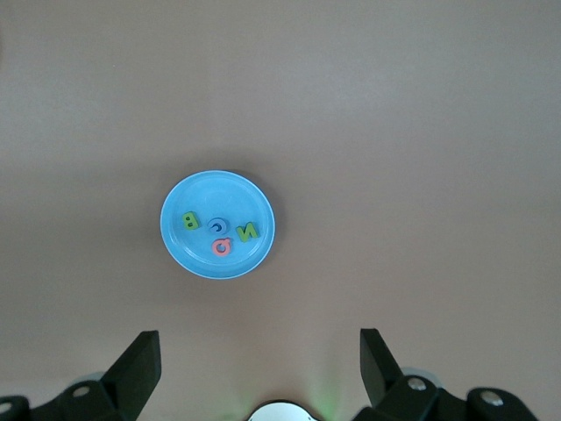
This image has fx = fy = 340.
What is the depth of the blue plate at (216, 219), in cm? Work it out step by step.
Actual size ≈ 19.7 cm
Edge pixels: (160, 224), (274, 224)
Size in pixels = 274 - 160 = 114 px
Depth = focal length × actual size / size in pixels = 340 × 19.7 / 114 = 58.8 cm
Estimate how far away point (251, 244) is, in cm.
61.5
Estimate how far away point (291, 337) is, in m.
0.674
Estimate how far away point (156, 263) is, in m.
0.633
